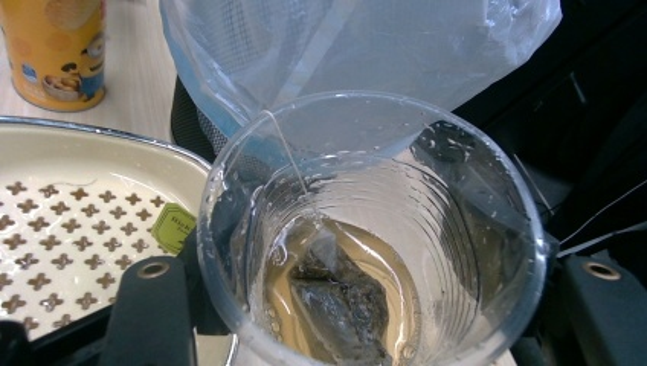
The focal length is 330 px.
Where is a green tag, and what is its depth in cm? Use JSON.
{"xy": [171, 226], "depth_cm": 18.7}
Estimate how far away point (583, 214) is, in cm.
181.3
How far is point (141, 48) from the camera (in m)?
0.392
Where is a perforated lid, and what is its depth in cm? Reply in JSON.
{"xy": [69, 235], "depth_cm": 16.2}
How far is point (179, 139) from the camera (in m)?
0.334
